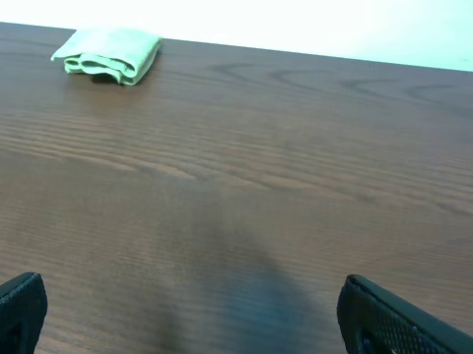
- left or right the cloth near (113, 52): left
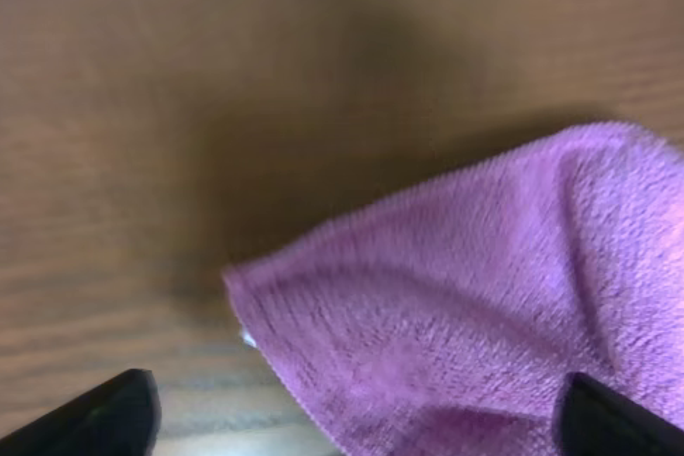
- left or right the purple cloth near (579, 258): right
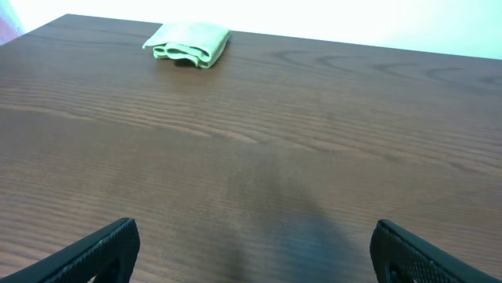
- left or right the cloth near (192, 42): left
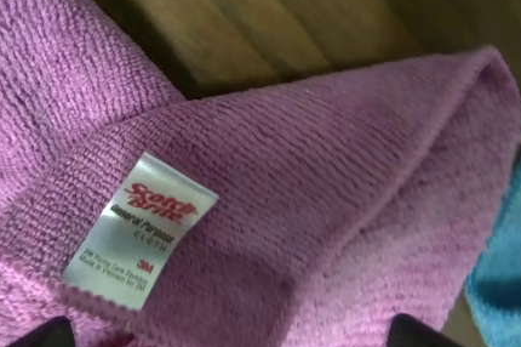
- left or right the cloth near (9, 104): left
